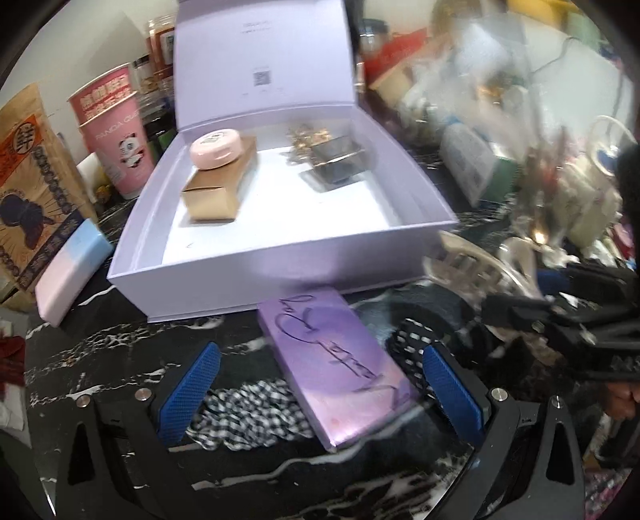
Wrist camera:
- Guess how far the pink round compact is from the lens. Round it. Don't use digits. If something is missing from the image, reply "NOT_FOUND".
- Eighteen centimetres.
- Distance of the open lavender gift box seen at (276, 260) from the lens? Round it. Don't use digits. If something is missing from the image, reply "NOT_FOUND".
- Thirteen centimetres.
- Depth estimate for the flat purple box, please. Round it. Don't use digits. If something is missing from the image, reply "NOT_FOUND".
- Eleven centimetres.
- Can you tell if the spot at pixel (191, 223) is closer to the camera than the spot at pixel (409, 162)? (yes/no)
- No.
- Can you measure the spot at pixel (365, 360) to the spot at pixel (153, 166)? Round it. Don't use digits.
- Thirty-four centimetres.
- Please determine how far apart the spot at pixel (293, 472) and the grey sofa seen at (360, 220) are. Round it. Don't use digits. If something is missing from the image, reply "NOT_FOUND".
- NOT_FOUND
